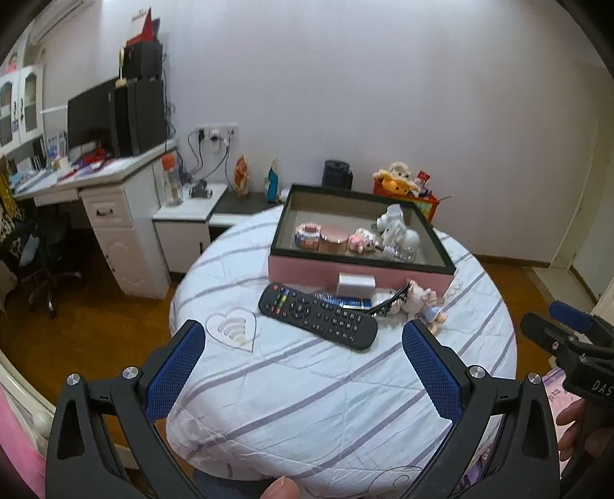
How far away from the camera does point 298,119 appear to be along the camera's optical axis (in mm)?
1107

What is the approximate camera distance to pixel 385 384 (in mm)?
224

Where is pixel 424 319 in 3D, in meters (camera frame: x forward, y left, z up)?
(0.300, -0.169, -0.100)

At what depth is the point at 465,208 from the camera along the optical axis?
1.41m

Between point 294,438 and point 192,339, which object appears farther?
point 294,438

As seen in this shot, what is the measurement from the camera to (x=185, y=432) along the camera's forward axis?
19.8 centimetres

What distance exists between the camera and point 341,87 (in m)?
1.00

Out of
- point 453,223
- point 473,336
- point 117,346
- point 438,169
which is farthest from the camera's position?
point 453,223

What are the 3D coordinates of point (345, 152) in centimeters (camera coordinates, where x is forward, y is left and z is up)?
(121.6, -21.0, 52.7)

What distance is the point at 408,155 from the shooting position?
47.83 inches

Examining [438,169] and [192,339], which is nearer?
[192,339]

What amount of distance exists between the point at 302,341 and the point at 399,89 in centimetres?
130.4

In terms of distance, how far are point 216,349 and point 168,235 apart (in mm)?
1007

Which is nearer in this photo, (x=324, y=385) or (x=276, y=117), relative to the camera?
(x=324, y=385)

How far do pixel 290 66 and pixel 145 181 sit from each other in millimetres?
893

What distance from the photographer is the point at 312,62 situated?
36.13 inches

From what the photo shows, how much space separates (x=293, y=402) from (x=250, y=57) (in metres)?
1.34

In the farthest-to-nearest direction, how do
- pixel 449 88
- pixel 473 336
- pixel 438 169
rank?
1. pixel 438 169
2. pixel 449 88
3. pixel 473 336

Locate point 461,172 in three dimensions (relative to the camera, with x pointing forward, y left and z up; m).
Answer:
(1.256, -1.007, 0.499)

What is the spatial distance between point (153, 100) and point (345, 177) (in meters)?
1.06

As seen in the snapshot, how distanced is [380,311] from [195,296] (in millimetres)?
249

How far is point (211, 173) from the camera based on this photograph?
1.25m

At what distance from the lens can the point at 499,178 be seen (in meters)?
1.25
